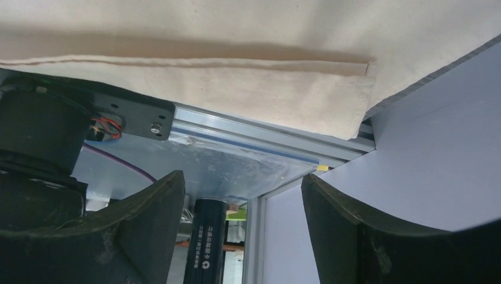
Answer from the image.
Operator: From the jaws, how far left or right is the aluminium rail at (266,139)?
A) 2.4 cm right B) 2.4 cm left
Robot: A
Operator: What is the depth gap between the gripper fingertips and the aluminium rail at (266,139), along the approach direction only?
A) 4.7 cm B) 10.2 cm
Robot: B
